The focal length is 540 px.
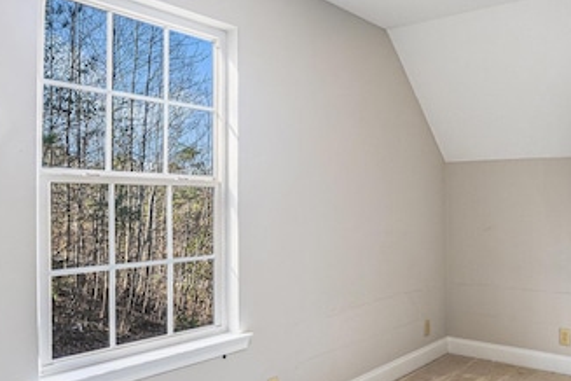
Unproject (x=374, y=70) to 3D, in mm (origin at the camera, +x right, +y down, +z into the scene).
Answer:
(639, -839, 3746)

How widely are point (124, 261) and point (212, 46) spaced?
115 cm

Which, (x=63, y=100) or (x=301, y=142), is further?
(x=301, y=142)

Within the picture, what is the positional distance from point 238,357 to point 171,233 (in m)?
0.71

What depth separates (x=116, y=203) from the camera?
2447 mm

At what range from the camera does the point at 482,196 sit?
4.24m

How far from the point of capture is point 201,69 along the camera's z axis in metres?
2.79

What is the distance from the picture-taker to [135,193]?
8.29 feet

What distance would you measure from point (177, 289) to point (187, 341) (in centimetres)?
26

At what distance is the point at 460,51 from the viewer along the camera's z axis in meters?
3.68

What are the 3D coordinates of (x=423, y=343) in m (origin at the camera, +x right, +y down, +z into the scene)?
(1.10, 1.21, 4.11)

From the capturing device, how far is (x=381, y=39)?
3.84m

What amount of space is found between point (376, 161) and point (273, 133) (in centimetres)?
102

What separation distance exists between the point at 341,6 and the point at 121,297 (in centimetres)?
218

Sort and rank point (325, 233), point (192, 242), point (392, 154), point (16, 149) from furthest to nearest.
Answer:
point (392, 154), point (325, 233), point (192, 242), point (16, 149)

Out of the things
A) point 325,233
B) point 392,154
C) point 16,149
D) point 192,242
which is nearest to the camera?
point 16,149

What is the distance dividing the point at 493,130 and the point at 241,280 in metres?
2.37

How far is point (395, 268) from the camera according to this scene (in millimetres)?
3869

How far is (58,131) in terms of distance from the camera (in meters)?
2.31

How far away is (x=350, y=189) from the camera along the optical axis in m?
3.49

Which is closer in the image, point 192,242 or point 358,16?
point 192,242

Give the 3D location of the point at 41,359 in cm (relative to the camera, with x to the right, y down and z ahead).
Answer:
(-91, 64, 219)
